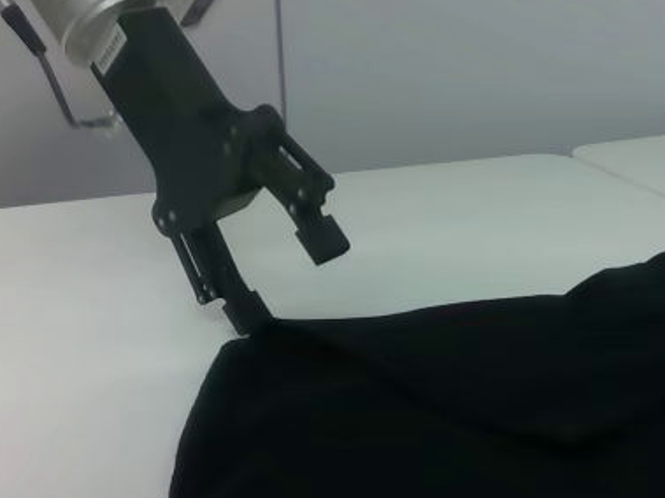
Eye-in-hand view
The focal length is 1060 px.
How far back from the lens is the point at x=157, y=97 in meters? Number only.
0.472
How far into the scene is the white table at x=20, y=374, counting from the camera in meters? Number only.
0.504
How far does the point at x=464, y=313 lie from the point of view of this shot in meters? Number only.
0.530
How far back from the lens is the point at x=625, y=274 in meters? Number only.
0.558
